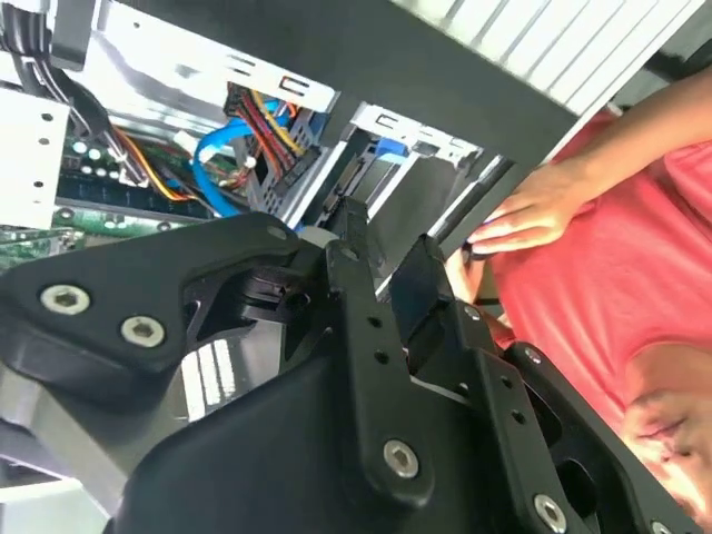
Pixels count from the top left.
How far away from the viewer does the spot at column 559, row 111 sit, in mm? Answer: Approximately 223 mm
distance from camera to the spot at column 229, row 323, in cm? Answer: Approximately 10.8 cm
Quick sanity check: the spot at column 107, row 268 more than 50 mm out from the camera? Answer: Yes
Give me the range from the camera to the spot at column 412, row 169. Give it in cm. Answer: Approximately 32.0 cm
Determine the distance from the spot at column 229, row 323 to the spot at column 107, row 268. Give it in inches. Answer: Approximately 1.4 in
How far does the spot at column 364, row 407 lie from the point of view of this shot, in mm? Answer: Approximately 71 mm
